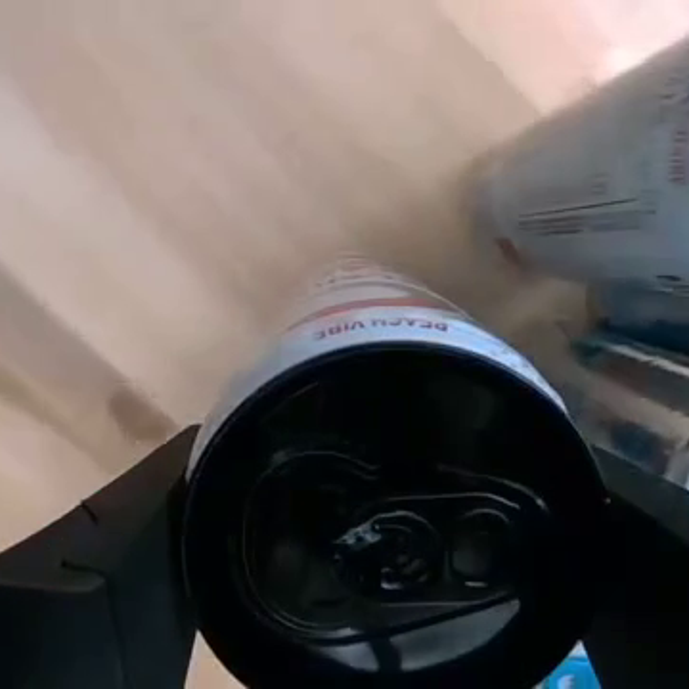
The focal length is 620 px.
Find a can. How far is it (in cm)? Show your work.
Location: (385, 517)
Edge pixels: (186, 471), (596, 471)
Size in the image = 596 - 186 = 410 px
Real size ≈ 5.1 cm
Depth = focal length × real size / size in the image = 620 × 5.1 / 410 = 7.7 cm
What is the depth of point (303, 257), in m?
0.25
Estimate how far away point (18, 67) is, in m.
0.24
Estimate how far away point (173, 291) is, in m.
0.26
